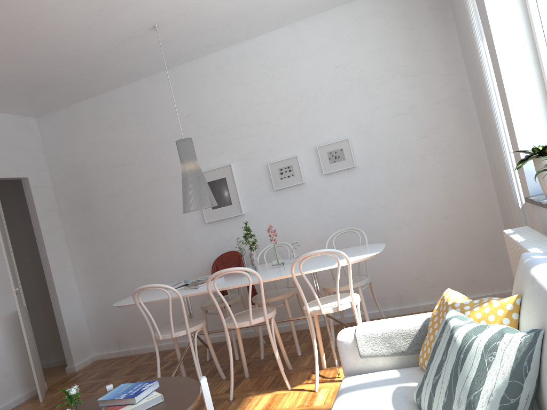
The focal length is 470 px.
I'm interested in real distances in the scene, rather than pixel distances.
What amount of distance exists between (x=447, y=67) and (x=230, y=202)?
7.76 ft

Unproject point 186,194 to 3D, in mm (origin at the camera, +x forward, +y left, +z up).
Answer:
(3921, 723, 159)

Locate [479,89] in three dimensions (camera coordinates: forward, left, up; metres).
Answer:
(3.47, -1.51, 0.91)

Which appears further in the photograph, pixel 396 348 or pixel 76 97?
pixel 76 97

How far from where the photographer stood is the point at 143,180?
16.8 ft

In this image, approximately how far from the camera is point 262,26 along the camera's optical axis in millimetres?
4396

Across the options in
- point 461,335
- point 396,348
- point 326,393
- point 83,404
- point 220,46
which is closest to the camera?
point 461,335

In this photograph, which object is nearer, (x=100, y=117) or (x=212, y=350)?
(x=212, y=350)

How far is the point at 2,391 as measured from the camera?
4.36 metres

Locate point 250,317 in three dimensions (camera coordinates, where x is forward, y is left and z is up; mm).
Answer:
(3290, 158, -727)

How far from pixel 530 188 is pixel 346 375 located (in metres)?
1.80

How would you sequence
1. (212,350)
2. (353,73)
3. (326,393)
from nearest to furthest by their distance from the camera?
(326,393) < (212,350) < (353,73)

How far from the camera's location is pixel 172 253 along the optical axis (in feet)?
16.7

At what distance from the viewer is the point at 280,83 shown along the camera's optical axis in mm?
4579

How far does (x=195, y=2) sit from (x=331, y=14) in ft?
4.52

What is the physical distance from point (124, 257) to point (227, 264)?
4.48ft

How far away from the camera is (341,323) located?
12.6 ft

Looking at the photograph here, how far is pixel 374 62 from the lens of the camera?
4.30 meters

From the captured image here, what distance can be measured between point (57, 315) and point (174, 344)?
2.11 m

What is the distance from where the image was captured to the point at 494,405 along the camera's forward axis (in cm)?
129

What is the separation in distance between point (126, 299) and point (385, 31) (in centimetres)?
329

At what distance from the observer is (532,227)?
318 cm

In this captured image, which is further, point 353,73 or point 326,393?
point 353,73
